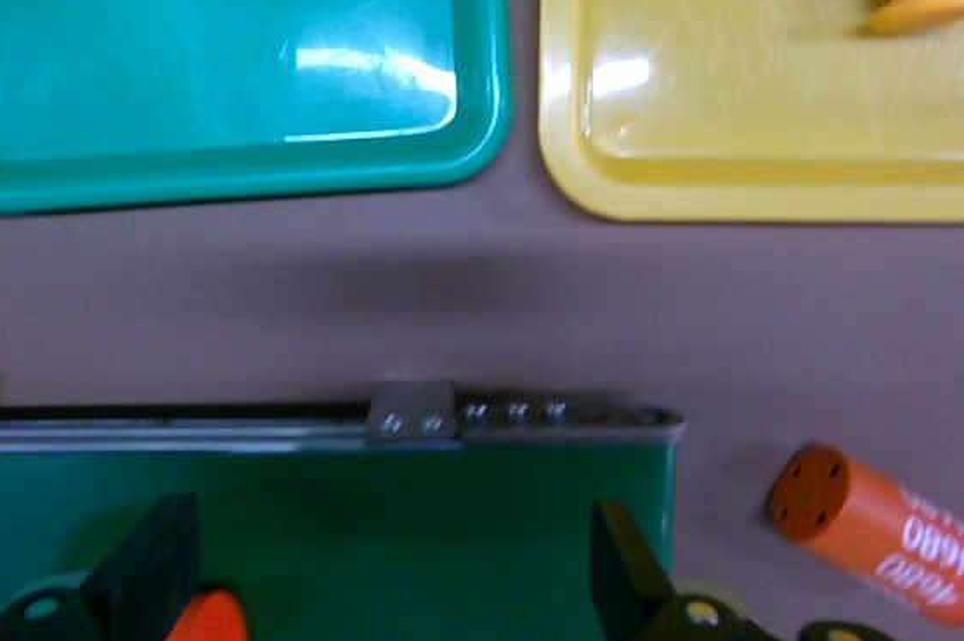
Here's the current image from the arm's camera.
<question>If a grasp were aimed at the exact centre of this view, on which side of the gripper would the tray near (134, 28) be, left or right?</question>
<answer>left</answer>
<question>In an unaltered print of this photo, which half, left or right, should you tell a friend to check for the part of the tray near (134, 28)?</question>
<answer>left</answer>
